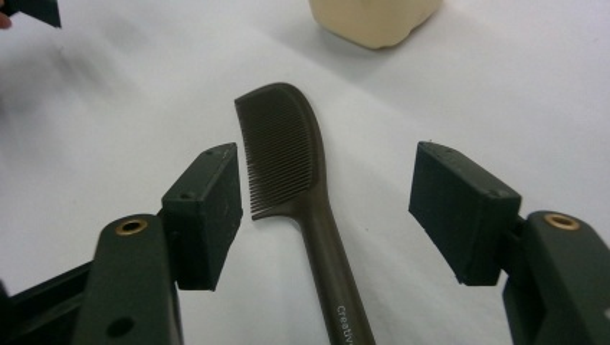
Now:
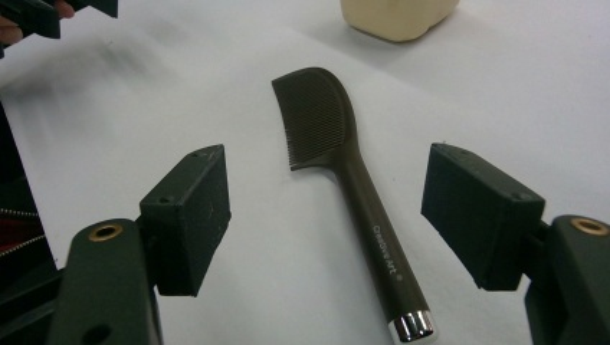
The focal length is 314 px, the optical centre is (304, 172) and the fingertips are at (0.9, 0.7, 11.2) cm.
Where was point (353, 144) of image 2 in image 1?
[320, 189]
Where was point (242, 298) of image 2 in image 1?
out of view
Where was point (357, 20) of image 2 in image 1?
[329, 23]
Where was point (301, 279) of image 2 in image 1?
out of view
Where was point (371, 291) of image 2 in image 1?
out of view
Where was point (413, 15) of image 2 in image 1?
[392, 17]
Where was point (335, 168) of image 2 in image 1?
[300, 218]
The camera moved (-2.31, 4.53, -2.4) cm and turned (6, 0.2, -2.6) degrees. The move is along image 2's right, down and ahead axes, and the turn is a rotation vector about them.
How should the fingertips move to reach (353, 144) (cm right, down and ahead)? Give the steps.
In image 1: (320, 189)
Lens distortion: small
Corrected for the turn = (320, 189) rotated by (-6, -0.2, 2.6) degrees = (318, 223)
Disparity in y = 223 - 144 = 79 px
Pixels from centre = 223 - 172 = 51 px
Depth = (focal length * move down - pixels from centre * move ahead) / disparity = (314 * 4.53 - 51 * (-2.4)) / 79 = (1422.42 - (-122.4)) / 79 = 1544.82 / 79 = 19.6 cm
Right of the camera = (x - centre x) * depth / focal length = (353 - 304) * 19.6 / 314 = 3.1 cm
Down from the camera = (y - centre y) * depth / focal length = (144 - 172) * 19.6 / 314 = -1.7 cm
Offset = (right, down, depth) - fingertips = (3.1, -1.7, 19.6) - (0.9, 0.7, 11.2) = (2.2, -2.4, 8.4) cm
Between the fingers? no
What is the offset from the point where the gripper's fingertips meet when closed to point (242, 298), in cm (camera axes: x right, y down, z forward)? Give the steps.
In image 1: out of view, so can't triangulate
Estimated depth: about 16.4 cm
Right of the camera = (x - centre x) * depth / focal length = (242 - 304) * 16.4 / 314 = -3.2 cm
Down from the camera = (y - centre y) * depth / focal length = (298 - 172) * 16.4 / 314 = 6.6 cm
Offset = (right, down, depth) - fingertips = (-3.2, 6.6, 16.4) - (0.9, 0.7, 11.2) = (-4.1, 5.9, 5.2) cm
Between the fingers? no
